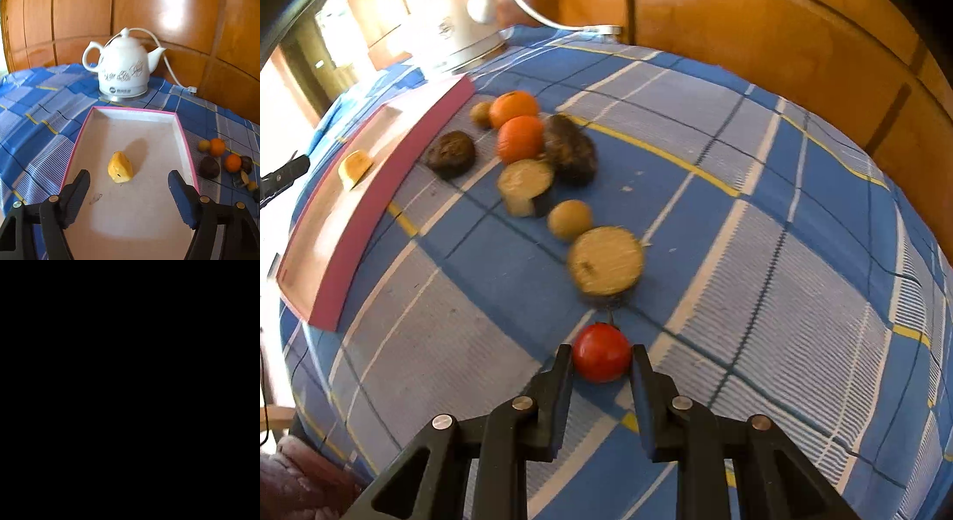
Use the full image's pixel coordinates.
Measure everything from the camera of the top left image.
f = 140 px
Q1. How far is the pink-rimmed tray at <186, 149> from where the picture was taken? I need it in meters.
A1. about 0.213 meters

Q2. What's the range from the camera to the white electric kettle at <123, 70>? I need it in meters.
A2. about 0.308 meters

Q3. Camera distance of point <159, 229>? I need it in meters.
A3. about 0.144 meters

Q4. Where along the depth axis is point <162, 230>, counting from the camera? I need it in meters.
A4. about 0.142 meters

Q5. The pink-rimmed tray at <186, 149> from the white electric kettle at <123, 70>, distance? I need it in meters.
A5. about 0.231 meters

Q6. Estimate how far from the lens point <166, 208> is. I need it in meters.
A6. about 0.167 meters

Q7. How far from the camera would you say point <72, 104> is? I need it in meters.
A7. about 0.337 meters

